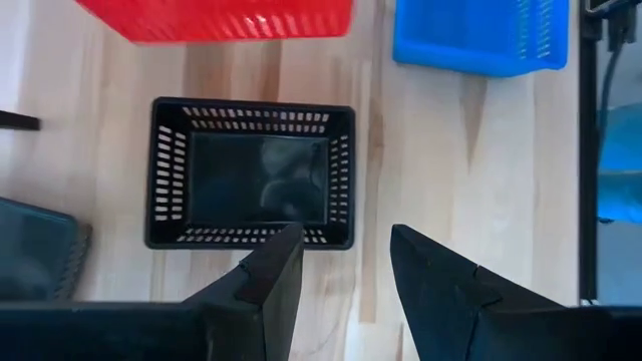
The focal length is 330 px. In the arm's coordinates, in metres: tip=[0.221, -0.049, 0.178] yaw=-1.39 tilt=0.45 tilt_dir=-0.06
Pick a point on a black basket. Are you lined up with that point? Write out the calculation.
Black basket: at (253, 169)
Where the gripper would land: (311, 222)
Error right in the picture ~ -0.054 m
Error up in the picture ~ 0.050 m
Picture right, in the arm's axes = (cos(yaw), sin(yaw)) = (cos(-1.39), sin(-1.39)) = (0.180, -0.984)
Picture up, in the arm's axes = (-sin(yaw), cos(yaw)) = (0.984, 0.180)
Move = error right * picture right + error up * picture up = -0.054 * (0.180, -0.984) + 0.050 * (0.984, 0.180) = (0.039, 0.062) m
Goal = tip + move = (0.221, -0.049) + (0.039, 0.062) = (0.260, 0.013) m
Distance to move = sqrt(0.039**2 + 0.062**2) = 0.073 m
Lined up (within 0.02 m)? 0.073 >= 0.02, so no
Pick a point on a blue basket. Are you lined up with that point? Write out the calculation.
Blue basket: at (496, 38)
Where the gripper would land: (311, 222)
Error right in the picture ~ 0.196 m
Error up in the picture ~ 0.192 m
Picture right, in the arm's axes = (cos(yaw), sin(yaw)) = (cos(-1.39), sin(-1.39)) = (0.180, -0.984)
Picture up, in the arm's axes = (-sin(yaw), cos(yaw)) = (0.984, 0.180)
Move = error right * picture right + error up * picture up = 0.196 * (0.180, -0.984) + 0.192 * (0.984, 0.180) = (0.224, -0.158) m
Goal = tip + move = (0.221, -0.049) + (0.224, -0.158) = (0.445, -0.207) m
Distance to move = sqrt(0.224**2 + (-0.158)**2) = 0.274 m
Lined up (within 0.02 m)? 0.274 >= 0.02, so no
